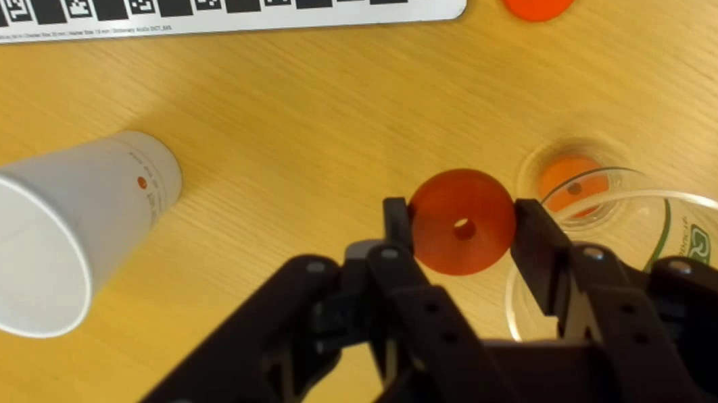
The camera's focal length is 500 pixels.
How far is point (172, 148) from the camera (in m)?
0.319
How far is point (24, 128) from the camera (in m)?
0.332
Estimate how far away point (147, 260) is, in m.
0.356
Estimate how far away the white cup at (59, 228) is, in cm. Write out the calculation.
True size: about 8.6 cm
Edges: (42, 155), (81, 323)
Apparent size = sqrt((81 - 42)^2 + (323 - 155)^2) = 172 px
Depth = focal length * true size / apparent size = 500 * 8.6 / 172 = 25.0 cm
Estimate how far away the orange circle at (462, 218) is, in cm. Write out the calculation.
True size: about 3.5 cm
Edges: (457, 168), (469, 275)
Apparent size = sqrt((469 - 457)^2 + (275 - 168)^2) = 108 px
Depth = focal length * true size / apparent size = 500 * 3.5 / 108 = 16.2 cm
